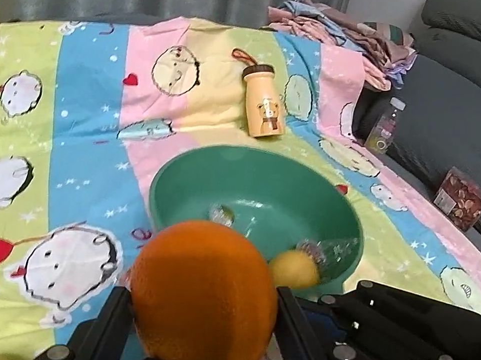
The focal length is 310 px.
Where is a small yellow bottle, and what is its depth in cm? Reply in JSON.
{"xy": [263, 102], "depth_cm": 52.8}
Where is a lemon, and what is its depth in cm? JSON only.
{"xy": [294, 269], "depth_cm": 25.9}
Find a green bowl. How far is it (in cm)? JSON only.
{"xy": [184, 174], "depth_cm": 32.5}
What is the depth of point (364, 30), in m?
0.64
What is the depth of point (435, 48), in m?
0.66
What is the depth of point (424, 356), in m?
0.08
